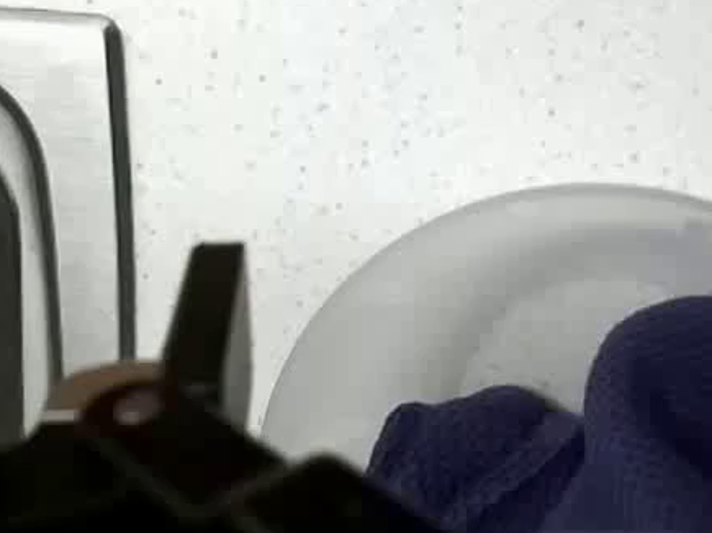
Question: the surface at x=246, y=98 further from lens than the towel seen at x=696, y=391
(Y/N)
Answer: Y

Question: Find the depth of the surface at x=709, y=499. Tell me briefly.
Answer: 342 millimetres or so.

Question: So how far away from us is the surface at x=501, y=232 in this picture? Answer in a sentence.
Answer: I'd say 385 millimetres.

Question: How far would I have to move to get from the towel seen at x=696, y=391 to the surface at x=599, y=100 in a straight line? Tell me briefly.
Answer: roughly 105 millimetres

